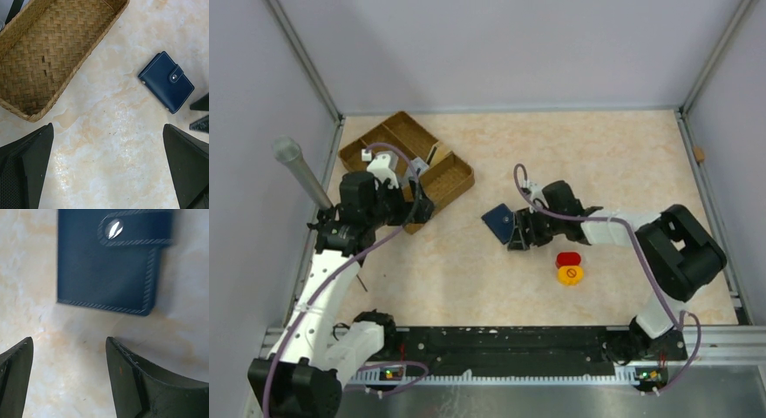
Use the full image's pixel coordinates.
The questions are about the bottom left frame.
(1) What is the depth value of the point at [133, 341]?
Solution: 5.8 in
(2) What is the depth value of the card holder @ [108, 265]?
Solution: 5.0 in
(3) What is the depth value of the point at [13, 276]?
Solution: 7.4 in
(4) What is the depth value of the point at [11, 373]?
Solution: 3.5 in
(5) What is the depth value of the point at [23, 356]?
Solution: 4.3 in
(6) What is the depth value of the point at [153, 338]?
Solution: 5.5 in
